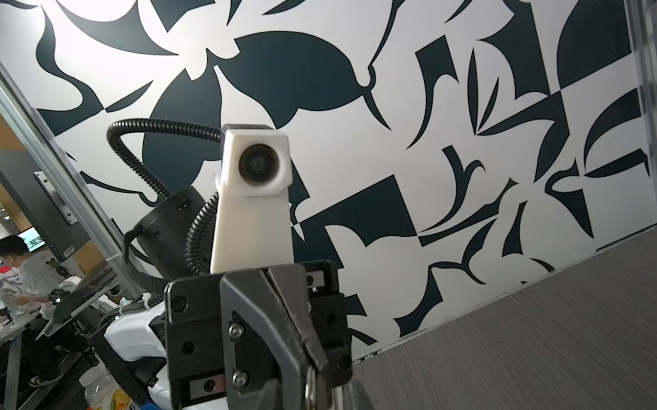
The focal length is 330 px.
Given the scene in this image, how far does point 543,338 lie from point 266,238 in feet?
1.819

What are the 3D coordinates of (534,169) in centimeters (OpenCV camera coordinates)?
(40.1, -6.5, 66.3)

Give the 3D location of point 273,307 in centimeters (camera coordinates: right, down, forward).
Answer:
(-2.5, 4.2, 14.1)

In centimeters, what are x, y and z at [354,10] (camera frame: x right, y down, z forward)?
(4.1, -30.7, 55.8)

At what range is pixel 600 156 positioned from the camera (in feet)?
2.180

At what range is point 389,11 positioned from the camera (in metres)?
0.564

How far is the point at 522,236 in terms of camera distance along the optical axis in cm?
70.3

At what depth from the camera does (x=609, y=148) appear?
0.661 m

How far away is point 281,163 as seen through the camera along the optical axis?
6.91 inches

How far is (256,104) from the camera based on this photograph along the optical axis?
1.935ft

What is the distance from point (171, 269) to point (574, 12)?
0.731m

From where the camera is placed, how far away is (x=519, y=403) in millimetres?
480

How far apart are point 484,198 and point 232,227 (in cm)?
61.0

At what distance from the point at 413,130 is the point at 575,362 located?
1.385 feet

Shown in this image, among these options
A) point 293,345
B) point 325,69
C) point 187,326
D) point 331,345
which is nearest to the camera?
point 293,345

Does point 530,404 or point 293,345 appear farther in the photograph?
point 530,404

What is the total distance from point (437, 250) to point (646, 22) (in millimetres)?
498

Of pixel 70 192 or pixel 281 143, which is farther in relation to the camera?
pixel 70 192

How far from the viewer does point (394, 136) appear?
24.64 inches

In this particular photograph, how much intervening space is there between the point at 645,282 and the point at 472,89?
0.405 meters

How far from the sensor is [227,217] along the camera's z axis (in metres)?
0.183

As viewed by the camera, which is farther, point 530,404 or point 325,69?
point 325,69

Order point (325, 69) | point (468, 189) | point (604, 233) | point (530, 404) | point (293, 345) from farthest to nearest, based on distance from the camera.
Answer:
1. point (604, 233)
2. point (468, 189)
3. point (325, 69)
4. point (530, 404)
5. point (293, 345)
